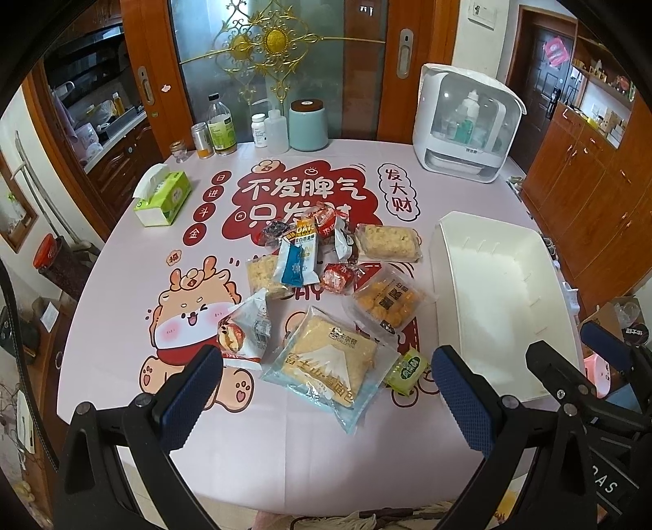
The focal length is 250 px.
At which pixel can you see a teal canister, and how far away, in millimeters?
(309,124), 572 millimeters

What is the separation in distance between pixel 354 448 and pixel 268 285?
26.7 cm

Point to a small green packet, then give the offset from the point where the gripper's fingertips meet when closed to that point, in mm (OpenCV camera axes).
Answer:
[408, 372], offset (115, 97, 181)

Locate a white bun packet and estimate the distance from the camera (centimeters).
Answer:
(245, 330), 30.3 centimeters

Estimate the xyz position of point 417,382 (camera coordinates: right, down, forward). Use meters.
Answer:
(0.133, 0.151, 0.318)

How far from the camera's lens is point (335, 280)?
380mm

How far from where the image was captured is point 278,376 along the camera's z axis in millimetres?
301

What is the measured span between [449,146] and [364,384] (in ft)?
1.842

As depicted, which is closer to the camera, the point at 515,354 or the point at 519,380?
the point at 519,380

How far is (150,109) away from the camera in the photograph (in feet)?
1.851

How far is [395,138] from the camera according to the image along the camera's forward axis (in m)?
0.691

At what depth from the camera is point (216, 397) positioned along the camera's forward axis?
304 mm

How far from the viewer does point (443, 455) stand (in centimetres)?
25.4

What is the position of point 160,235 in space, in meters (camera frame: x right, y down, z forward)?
(-0.374, -0.093, 0.480)

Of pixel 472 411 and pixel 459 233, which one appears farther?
pixel 459 233

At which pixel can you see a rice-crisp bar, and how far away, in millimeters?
(389,243), 399 millimeters

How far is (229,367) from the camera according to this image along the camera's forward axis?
33.1cm

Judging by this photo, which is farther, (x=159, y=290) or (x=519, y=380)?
(x=159, y=290)

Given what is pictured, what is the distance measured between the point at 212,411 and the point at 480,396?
1.125ft

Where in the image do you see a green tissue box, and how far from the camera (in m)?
[163, 198], 0.455 m

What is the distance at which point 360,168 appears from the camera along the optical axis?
1.951 ft

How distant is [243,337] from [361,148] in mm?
612

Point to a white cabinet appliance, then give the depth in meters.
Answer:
(465, 122), 0.470 meters
